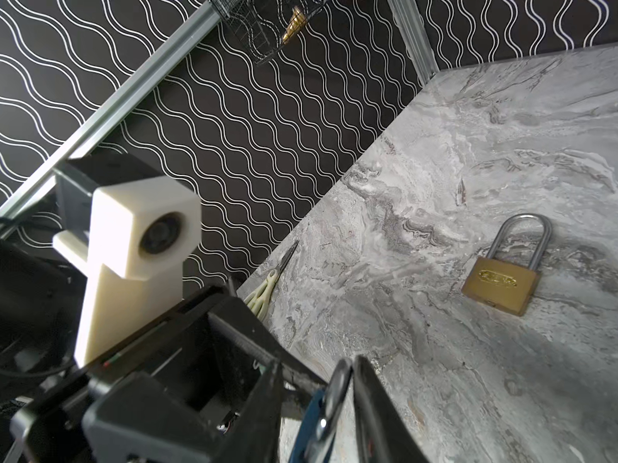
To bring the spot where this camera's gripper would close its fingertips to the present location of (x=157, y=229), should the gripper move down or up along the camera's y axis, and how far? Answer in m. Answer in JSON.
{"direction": "up", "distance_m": 0.049}

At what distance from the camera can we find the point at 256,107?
21.88 inches

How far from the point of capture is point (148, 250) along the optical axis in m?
0.104

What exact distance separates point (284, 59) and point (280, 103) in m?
0.081

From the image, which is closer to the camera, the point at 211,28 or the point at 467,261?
the point at 467,261

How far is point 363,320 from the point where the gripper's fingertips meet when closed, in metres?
0.283

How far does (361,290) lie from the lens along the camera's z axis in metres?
0.391

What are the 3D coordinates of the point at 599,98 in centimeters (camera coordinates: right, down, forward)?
(38.3, -16.5, 32.4)

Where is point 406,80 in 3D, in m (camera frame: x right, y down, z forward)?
(0.262, -0.383, 0.678)

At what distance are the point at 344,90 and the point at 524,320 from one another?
0.564 meters

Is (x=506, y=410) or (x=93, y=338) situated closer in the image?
(x=93, y=338)

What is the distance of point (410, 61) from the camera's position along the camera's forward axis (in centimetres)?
66.5

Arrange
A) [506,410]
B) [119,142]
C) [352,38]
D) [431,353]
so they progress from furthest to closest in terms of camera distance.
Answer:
[352,38] → [119,142] → [431,353] → [506,410]

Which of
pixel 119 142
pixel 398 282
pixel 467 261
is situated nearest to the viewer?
pixel 467 261

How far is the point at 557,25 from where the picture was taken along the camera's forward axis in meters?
0.421

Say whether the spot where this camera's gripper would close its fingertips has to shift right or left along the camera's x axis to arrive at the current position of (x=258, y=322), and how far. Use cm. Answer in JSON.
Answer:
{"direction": "left", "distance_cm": 3.0}

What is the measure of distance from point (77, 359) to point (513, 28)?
0.736m

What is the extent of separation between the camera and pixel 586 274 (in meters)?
0.236

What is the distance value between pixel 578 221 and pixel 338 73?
1.722 feet

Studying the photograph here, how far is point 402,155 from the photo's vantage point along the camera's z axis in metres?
0.519

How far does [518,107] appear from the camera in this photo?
15.76 inches

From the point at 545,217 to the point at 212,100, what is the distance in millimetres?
568

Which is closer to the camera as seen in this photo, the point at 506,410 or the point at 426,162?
the point at 506,410

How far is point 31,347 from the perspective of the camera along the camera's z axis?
0.145 m

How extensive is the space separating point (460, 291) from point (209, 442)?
297 millimetres

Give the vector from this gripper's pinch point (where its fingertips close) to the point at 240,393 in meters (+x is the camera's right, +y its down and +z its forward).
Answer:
(-0.042, 0.039, 0.058)

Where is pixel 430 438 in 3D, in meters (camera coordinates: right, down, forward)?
(0.115, 0.182, 0.243)
